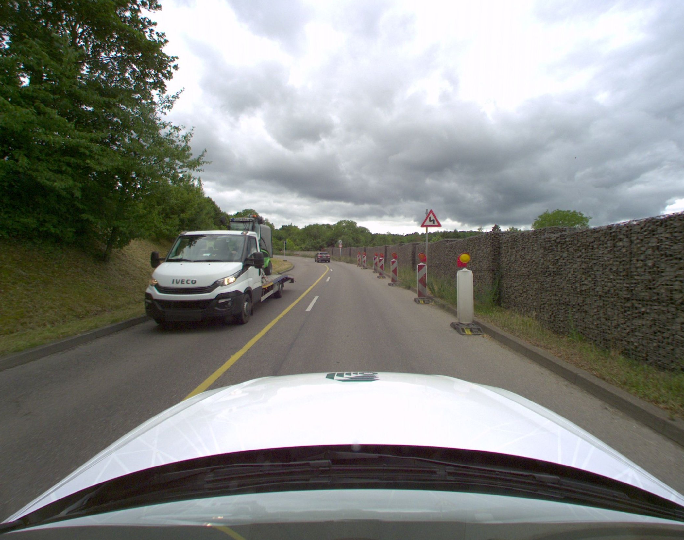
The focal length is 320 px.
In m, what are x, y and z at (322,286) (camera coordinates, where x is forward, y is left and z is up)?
(14.72, 0.86, -0.75)

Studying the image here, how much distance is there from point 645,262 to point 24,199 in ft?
43.7

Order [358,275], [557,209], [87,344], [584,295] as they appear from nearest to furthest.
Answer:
[584,295] → [87,344] → [358,275] → [557,209]

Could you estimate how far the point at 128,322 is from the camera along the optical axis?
706 cm

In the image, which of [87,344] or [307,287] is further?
[307,287]

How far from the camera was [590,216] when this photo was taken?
6935 cm

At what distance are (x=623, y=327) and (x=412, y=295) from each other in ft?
23.7

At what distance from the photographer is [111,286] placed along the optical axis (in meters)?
9.43

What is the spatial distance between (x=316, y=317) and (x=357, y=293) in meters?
4.64

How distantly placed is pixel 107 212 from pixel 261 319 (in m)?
8.21

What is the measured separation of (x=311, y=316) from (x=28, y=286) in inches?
252

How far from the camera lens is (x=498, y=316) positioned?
6.73 m

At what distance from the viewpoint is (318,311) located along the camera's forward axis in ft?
27.9

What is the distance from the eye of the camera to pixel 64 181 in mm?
7926

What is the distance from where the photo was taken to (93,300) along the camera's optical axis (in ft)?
27.4

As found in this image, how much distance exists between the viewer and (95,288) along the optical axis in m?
8.83

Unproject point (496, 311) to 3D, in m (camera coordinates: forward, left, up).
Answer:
(7.41, -3.63, -0.96)

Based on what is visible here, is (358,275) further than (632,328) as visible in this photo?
Yes

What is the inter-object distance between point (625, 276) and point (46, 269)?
11.9 metres

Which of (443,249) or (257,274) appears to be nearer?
(257,274)

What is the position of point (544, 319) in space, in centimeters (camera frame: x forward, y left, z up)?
(600, -384, -93)

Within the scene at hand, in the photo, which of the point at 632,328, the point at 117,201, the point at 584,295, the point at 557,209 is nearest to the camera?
the point at 632,328

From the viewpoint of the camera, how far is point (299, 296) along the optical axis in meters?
11.7
